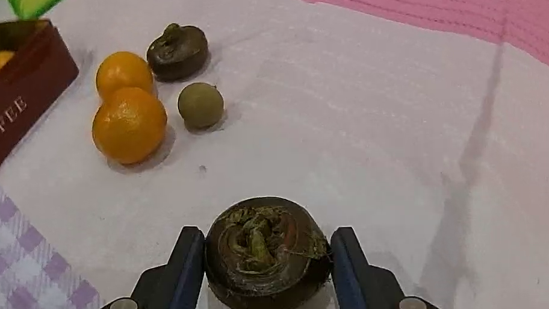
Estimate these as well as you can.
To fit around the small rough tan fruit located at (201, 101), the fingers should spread 0.024 m.
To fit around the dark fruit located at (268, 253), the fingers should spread 0.039 m.
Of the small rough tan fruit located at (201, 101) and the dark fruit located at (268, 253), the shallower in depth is the dark fruit.
